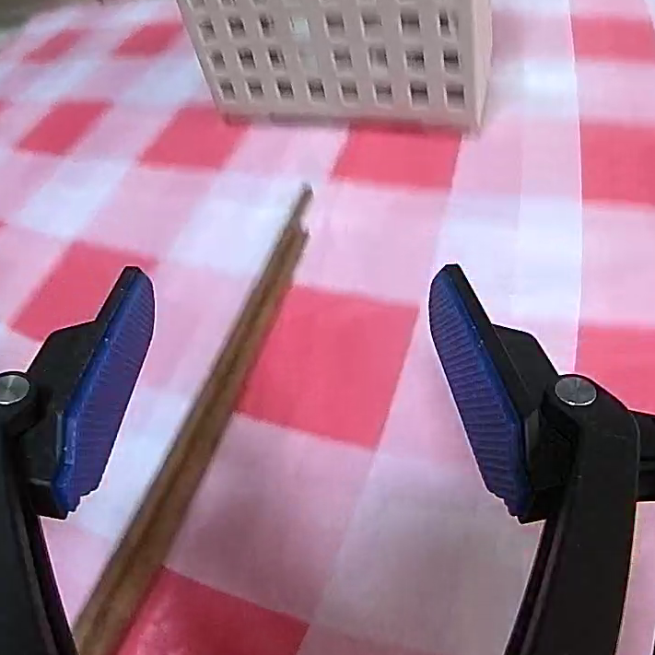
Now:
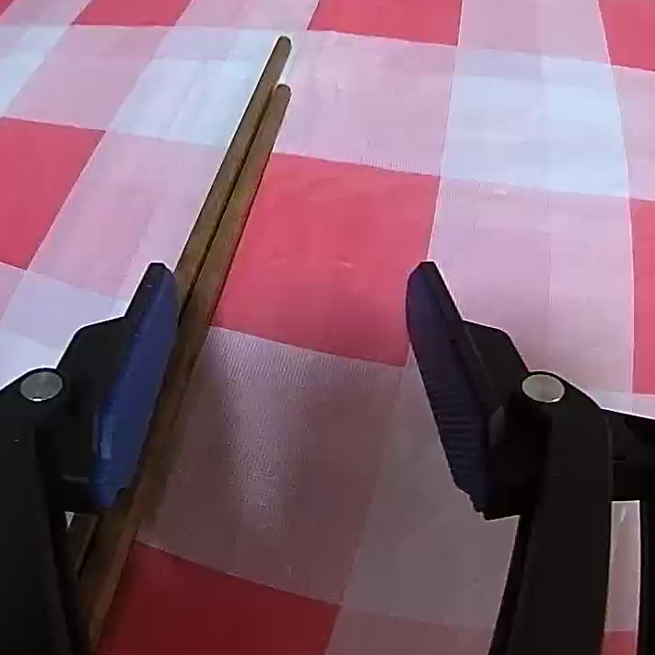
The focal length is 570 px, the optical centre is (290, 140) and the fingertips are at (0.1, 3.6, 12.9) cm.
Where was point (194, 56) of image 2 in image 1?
[235, 198]
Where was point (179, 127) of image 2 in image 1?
[220, 258]
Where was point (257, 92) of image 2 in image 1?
[283, 232]
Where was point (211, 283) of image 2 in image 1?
[236, 383]
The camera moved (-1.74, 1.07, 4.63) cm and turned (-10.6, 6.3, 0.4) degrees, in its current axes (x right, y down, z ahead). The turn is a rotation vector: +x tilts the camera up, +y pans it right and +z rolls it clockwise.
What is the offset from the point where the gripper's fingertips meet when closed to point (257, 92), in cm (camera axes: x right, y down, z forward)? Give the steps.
In image 1: (283, 232)
Lens distortion: small
With the camera's turn undone = (283, 232) rotated by (10.6, -6.3, -0.4) degrees = (221, 126)
Shift in x = 221 - 257 = -36 px
Pixels from centre = 221 - 290 = -69 px
Depth = (focal length × move right - pixels from centre × move ahead) / shift = (570 × (-1.74) - (-69) × 4.63) / (-36) = (-991.8 - (-319.47)) / (-36) = -672.33 / (-36) = 18.7 cm
Right of the camera = (x - centre x) × depth / focal length = (257 - 290) × 18.7 / 570 = -1.1 cm
Down from the camera = (y - centre y) × depth / focal length = (92 - 140) × 18.7 / 570 = -1.6 cm
From the fingertips = (right, down, depth) - fingertips = (-1.1, -1.6, 18.7) - (0.1, 3.6, 12.9) = (-1.2, -5.2, 5.8) cm
Is that point where the fingertips would close? no
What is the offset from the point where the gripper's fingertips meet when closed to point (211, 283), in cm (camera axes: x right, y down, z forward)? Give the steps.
In image 1: (236, 383)
Lens distortion: large, but it mostly cancels out here
With the camera's turn undone = (236, 383) rotated by (10.6, -6.3, -0.4) degrees = (178, 270)
Shift in x = 178 - 211 = -33 px
Pixels from centre = 178 - 290 = -112 px
Depth = (focal length × move right - pixels from centre × move ahead) / shift = (570 × (-1.74) - (-112) × 4.63) / (-33) = (-991.8 - (-518.56)) / (-33) = -473.24 / (-33) = 14.3 cm
Right of the camera = (x - centre x) × depth / focal length = (211 - 290) × 14.3 / 570 = -2.0 cm
Down from the camera = (y - centre y) × depth / focal length = (283 - 140) × 14.3 / 570 = 3.6 cm
From the fingertips = (right, down, depth) - fingertips = (-2.0, 3.6, 14.3) - (0.1, 3.6, 12.9) = (-2.1, 0.0, 1.4) cm
Is that point where the fingertips would close? maybe
